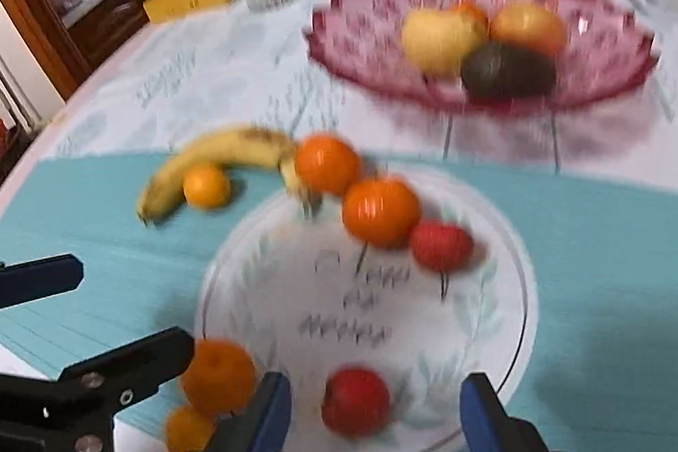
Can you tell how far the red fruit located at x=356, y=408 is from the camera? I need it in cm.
17.8 centimetres

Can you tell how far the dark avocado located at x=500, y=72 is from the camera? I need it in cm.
26.0 centimetres

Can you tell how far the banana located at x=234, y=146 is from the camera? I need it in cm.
28.8 centimetres

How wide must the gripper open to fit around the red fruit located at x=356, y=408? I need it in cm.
3.1 centimetres

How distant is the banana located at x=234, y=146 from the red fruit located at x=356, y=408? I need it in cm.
21.2 centimetres

